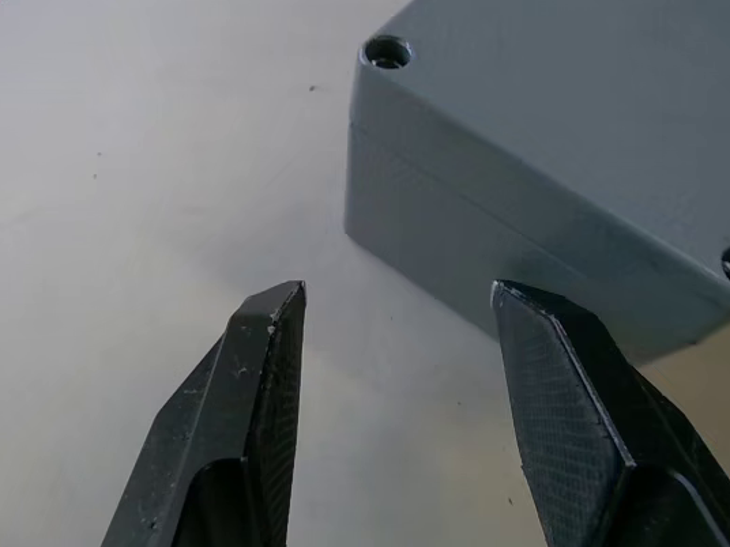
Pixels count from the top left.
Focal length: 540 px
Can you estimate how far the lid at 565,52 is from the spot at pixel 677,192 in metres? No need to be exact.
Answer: Straight-line distance, the spot at pixel 677,192 to the lid at 565,52: 0.03 m.
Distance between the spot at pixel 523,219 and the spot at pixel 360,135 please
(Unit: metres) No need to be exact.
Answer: Measured point to point, the spot at pixel 523,219 and the spot at pixel 360,135 are 0.03 m apart.
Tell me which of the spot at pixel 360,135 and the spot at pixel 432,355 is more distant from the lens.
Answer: Between the spot at pixel 360,135 and the spot at pixel 432,355, the more distant from the lens is the spot at pixel 432,355.
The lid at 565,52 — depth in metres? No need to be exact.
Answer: The lid at 565,52 has a depth from the camera of 0.09 m.
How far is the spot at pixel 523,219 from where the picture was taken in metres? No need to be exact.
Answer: From where the picture was taken, the spot at pixel 523,219 is about 0.09 m away.
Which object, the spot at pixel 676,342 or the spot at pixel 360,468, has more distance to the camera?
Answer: Ranking the spot at pixel 676,342 and the spot at pixel 360,468 by depth, the farther comes out as the spot at pixel 360,468.
